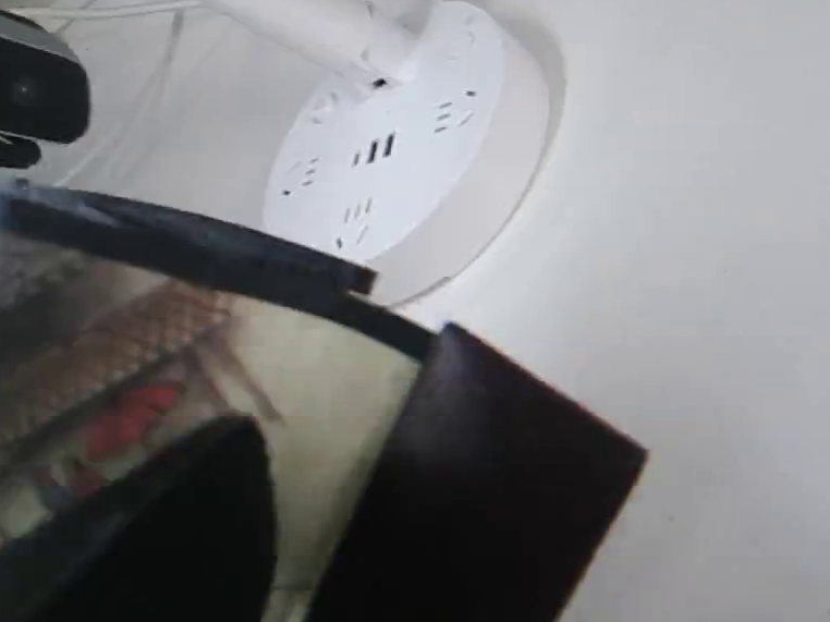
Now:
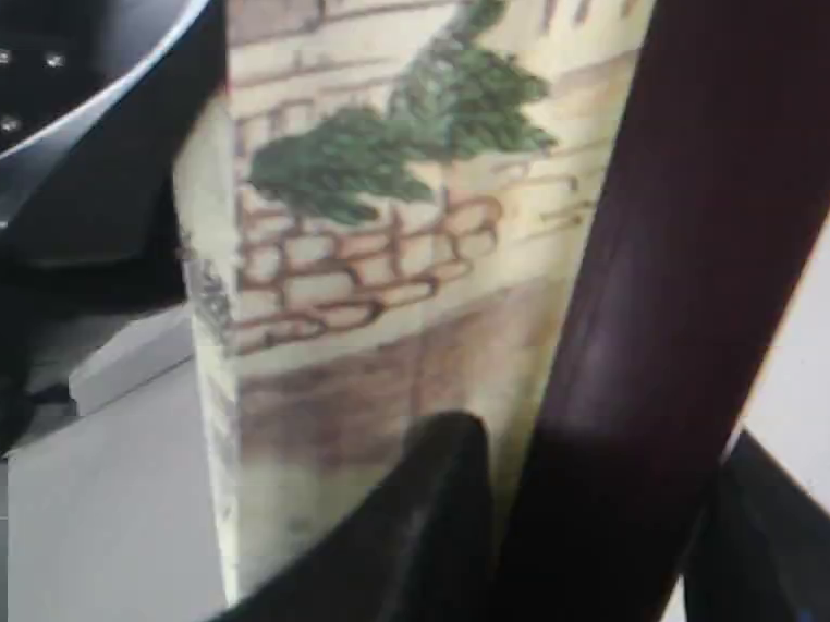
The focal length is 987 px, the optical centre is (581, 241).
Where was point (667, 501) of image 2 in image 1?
moved
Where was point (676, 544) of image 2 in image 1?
on the gripper
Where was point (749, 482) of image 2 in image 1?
on the gripper
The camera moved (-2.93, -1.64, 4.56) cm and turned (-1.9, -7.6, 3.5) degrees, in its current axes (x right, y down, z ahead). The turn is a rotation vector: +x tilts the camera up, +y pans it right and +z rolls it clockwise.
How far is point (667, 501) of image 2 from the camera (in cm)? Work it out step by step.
Match in image 1: it moved, so can't triangulate
Depth by eye: about 9.8 cm
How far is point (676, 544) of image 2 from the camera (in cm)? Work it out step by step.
Match in image 1: it moves with the camera, so can't triangulate
Depth by eye: about 10.1 cm
